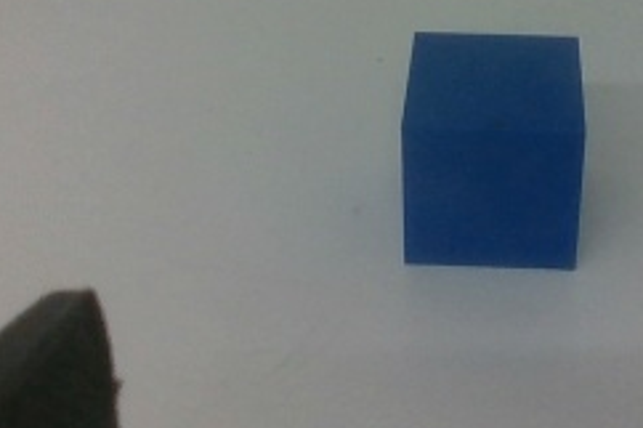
What's the blue cube's width?
About 49 mm
